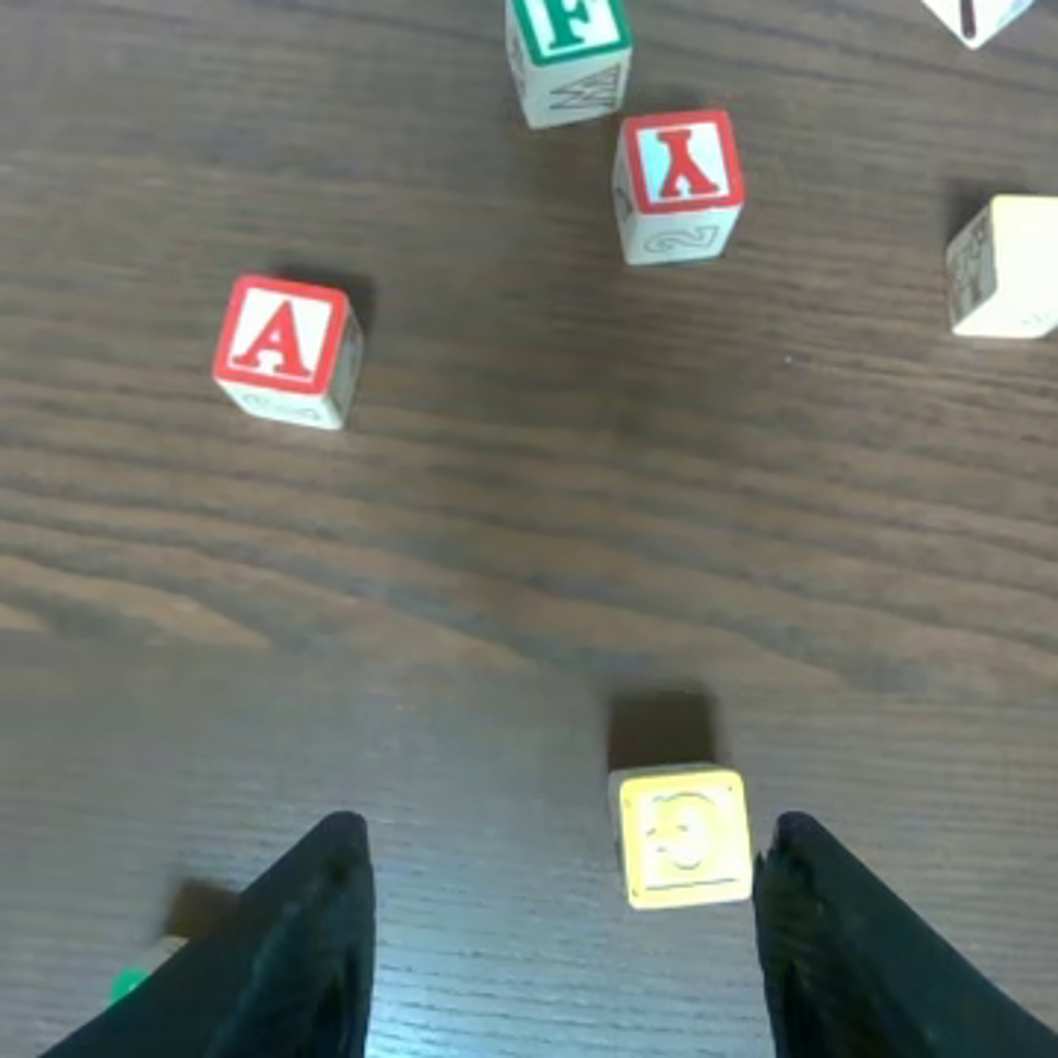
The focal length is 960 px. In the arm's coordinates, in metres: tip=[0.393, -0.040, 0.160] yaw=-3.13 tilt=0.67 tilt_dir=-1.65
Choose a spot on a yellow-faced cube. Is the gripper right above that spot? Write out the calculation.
Yellow-faced cube: pixel (686, 839)
Spot straight below the gripper: (511, 781)
Offset right in the image ≈ 0.042 m
Offset up in the image ≈ -0.011 m
Image right, in the arm's axes = (cos(yaw), sin(yaw)) = (cos(-3.13), sin(-3.13)) = (-1.000, -0.012)
Image up, in the arm's axes = (-sin(yaw), cos(yaw)) = (0.012, -1.000)
Move = offset right · image right + offset up · image up = 0.042 · (-1.000, -0.012) + (-0.011) · (0.012, -1.000) = (-0.042, 0.010) m
Target = tip + move = (0.393, -0.040) + (-0.042, 0.010) = (0.351, -0.030) m
Length of the move = √((-0.042)² + 0.010²) = 0.043 m
Lined up (within 0.02 m)? 0.043 ≥ 0.02, so no
